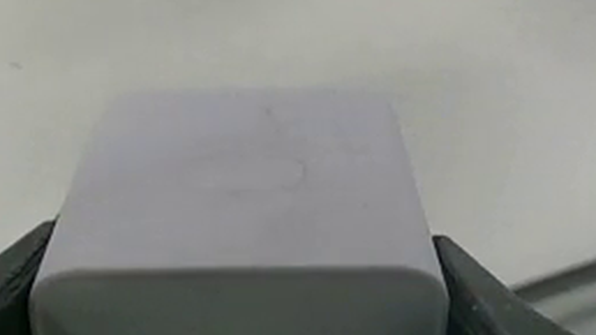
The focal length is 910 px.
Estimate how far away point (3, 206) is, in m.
0.383
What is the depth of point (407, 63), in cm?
42.9
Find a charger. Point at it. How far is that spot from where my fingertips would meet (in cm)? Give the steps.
Where the fingertips would meet: at (254, 250), depth ≈ 14.9 cm
Charger: at (239, 292), depth ≈ 11.3 cm
Forward = object depth - fingertip depth = 11.3 - 14.9 = -3.6 cm
Right of the fingertips ≈ 0.0 cm
Down from the fingertips ≈ 0.1 cm
Distance = sqrt(forward^2 + right^2 + down^2) = sqrt((-3.6)^2 + 0.0^2 + 0.1^2) = 3.6 cm
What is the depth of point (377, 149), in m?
0.141
